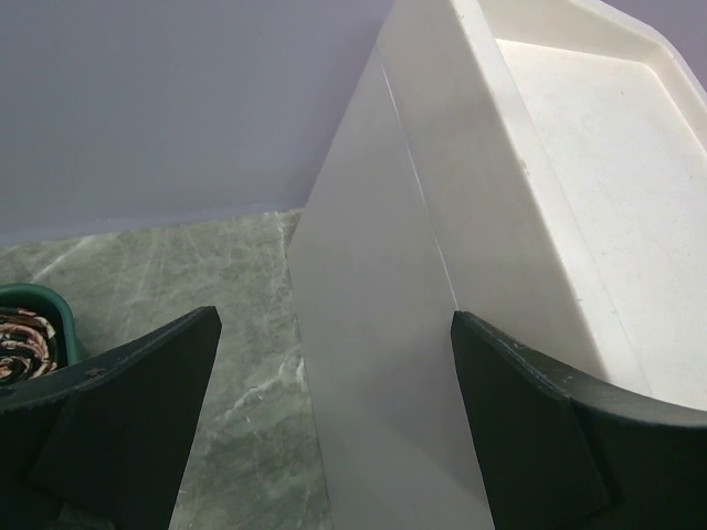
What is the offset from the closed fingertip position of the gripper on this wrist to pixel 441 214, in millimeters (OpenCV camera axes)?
(39, -38, 13)

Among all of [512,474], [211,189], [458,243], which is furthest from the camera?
[211,189]

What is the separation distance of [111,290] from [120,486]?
0.293 meters

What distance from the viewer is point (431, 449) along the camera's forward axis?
7.02 inches

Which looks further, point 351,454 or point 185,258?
point 185,258

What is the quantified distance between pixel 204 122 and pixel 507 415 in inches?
10.75

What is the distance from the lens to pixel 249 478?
319 millimetres

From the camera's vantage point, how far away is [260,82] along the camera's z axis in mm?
278

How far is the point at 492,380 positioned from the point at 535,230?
44 mm

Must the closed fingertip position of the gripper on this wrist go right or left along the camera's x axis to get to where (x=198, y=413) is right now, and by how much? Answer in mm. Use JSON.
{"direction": "left", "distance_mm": 41}

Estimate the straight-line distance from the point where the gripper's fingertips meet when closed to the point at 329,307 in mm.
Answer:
142

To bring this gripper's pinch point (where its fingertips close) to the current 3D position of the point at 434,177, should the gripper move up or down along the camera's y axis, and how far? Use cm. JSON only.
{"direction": "up", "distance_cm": 5.2}

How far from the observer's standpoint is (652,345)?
16.5 cm

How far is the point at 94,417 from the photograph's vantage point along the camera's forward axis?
7.8 cm

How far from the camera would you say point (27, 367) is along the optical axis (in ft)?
0.889

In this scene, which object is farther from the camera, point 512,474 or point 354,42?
point 354,42

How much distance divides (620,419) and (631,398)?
0.022 meters

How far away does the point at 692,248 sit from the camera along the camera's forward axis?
198 millimetres

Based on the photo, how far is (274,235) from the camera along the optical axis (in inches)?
15.95

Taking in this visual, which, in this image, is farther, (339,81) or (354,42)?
(339,81)

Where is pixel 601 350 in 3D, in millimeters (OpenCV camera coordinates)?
(62, 21, 106)

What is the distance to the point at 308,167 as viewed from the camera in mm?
379

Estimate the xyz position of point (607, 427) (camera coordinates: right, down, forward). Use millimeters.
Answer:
(36, 23, 60)

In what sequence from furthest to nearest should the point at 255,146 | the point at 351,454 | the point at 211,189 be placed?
the point at 211,189
the point at 255,146
the point at 351,454

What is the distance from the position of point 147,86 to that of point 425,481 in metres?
0.261

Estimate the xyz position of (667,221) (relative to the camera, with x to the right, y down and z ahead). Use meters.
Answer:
(0.148, -0.022, 0.200)

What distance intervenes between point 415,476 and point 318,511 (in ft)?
0.553
